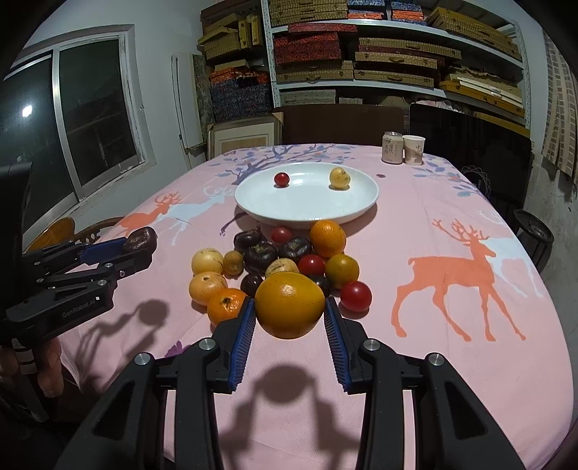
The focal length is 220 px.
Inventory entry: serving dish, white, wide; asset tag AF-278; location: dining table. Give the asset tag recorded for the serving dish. AF-278
How far from point (348, 125) is the yellow-orange fruit at (290, 304)? Use a full sentence. The direct distance between the yellow-orange fruit at (290, 304) and point (348, 125) works out to 58 inches.
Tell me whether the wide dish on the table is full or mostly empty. The dish is mostly empty.
What depth does the camera see point (316, 60) at? Use a full sentence. Point (316, 60) sits 41 inches from the camera.
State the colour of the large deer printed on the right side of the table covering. Orange
Can you measure point (310, 148) to point (202, 317)? Use a full sentence. Taking depth into account, point (310, 148) and point (202, 317) are 27 inches apart.
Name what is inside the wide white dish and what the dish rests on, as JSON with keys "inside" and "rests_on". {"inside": "two small round fruits", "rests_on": "table with a printed pink covering"}
